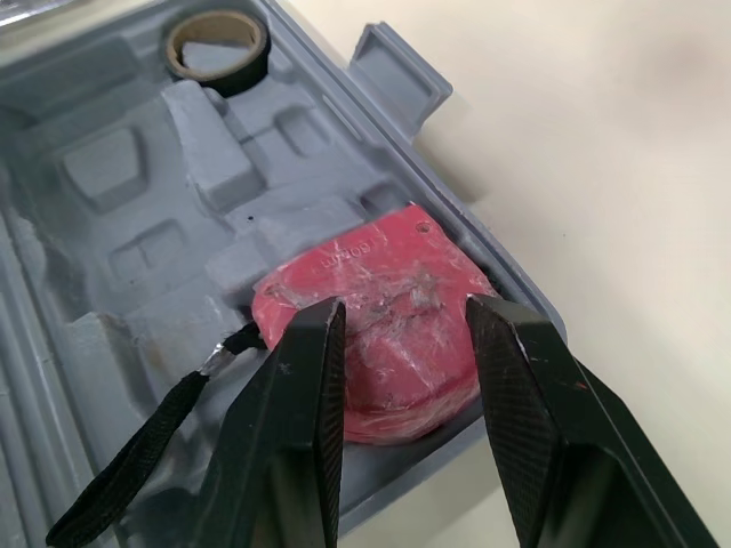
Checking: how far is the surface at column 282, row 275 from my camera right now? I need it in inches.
Around 4.7 in
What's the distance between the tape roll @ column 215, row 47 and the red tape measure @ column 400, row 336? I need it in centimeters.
Around 14.7 cm
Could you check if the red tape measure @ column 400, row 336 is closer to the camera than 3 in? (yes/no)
No
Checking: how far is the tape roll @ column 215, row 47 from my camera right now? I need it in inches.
Around 7.0 in
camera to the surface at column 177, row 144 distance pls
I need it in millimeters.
Around 159 mm
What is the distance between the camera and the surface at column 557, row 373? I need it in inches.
Around 2.6 in
